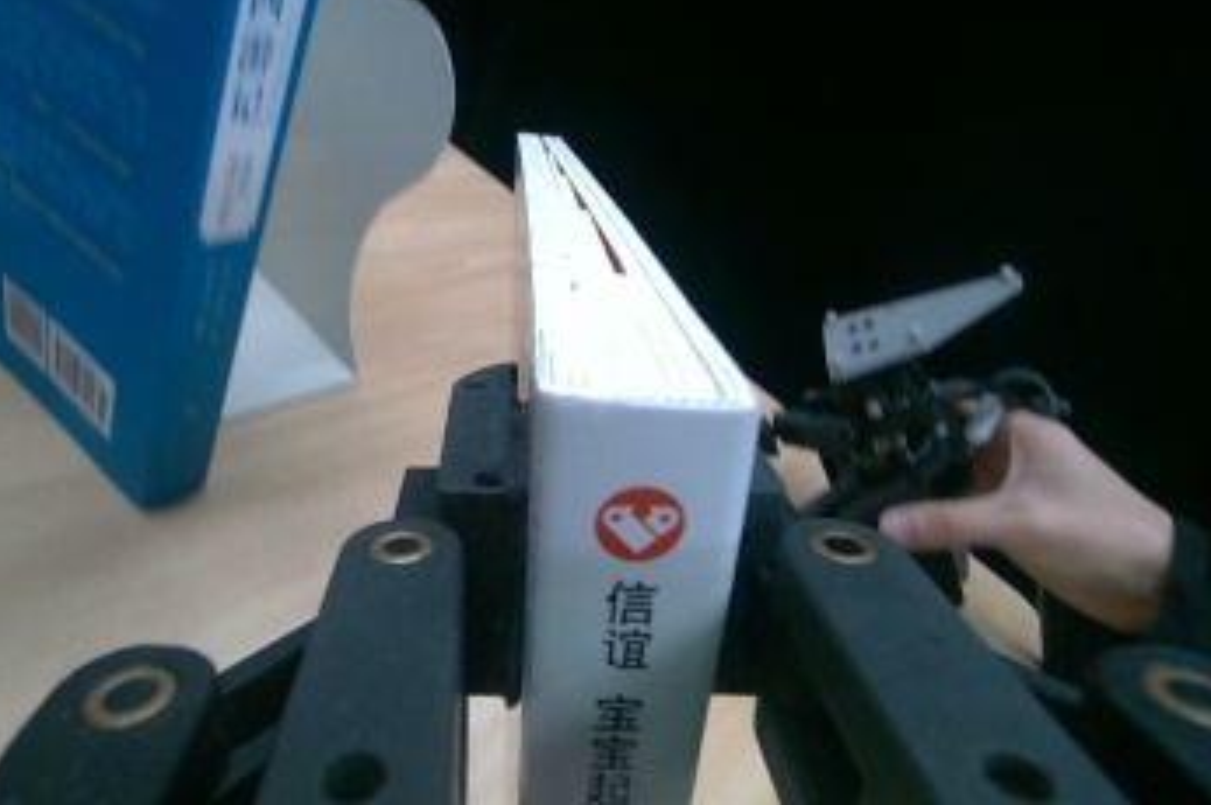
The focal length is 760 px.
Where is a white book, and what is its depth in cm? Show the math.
Position in the image: (642, 397)
Edge pixels: (535, 469), (752, 468)
Apparent size = √((752 − 535)² + (469 − 468)²) = 217 px
Physical size ≈ 1.9 cm
Distance from the camera = focal length × physical size / apparent size = 760 × 1.9 / 217 = 6.7 cm
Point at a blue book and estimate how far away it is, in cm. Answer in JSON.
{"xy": [75, 89], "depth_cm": 21.6}
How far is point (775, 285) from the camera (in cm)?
117.6
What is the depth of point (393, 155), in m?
0.337
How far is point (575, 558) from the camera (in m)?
0.071
